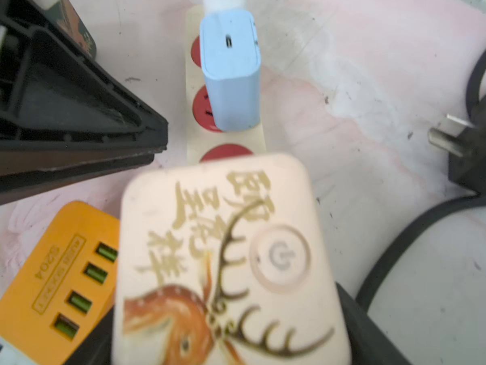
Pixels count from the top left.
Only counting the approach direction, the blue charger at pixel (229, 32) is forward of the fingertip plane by 8.2 centimetres.
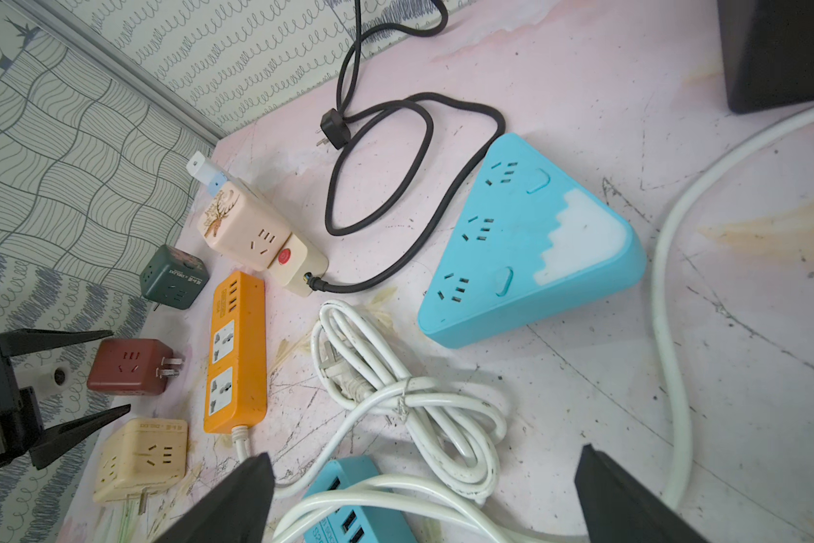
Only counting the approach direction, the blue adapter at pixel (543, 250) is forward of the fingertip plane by 11.2 centimetres.
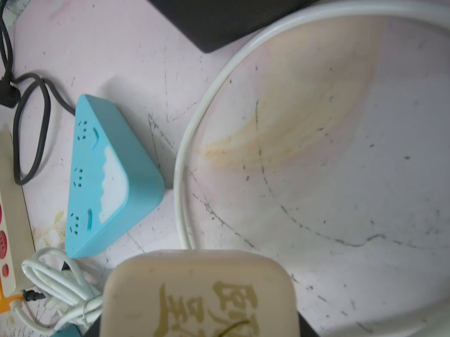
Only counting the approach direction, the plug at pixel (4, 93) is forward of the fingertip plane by 29.8 centimetres.
